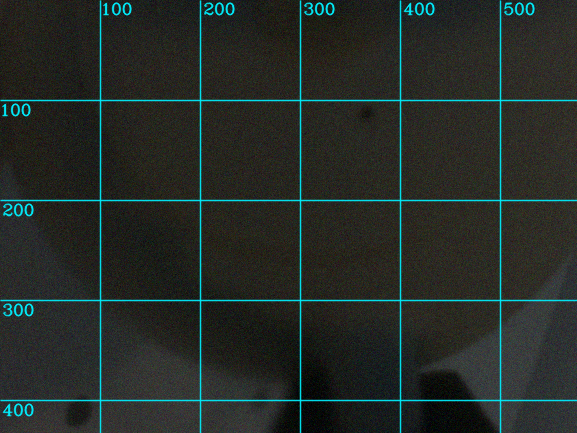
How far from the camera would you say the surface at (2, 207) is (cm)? 22.3
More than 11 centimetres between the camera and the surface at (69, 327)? Yes
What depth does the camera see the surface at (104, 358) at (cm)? 26.4
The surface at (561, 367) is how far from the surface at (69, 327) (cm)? 31.7
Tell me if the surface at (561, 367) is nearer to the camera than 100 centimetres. Yes
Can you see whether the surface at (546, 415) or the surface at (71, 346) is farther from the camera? surface at (546, 415)
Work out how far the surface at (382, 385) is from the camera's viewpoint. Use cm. 10.3
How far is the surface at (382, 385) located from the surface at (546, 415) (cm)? 42.5
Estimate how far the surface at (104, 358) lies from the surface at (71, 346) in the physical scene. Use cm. 1.3
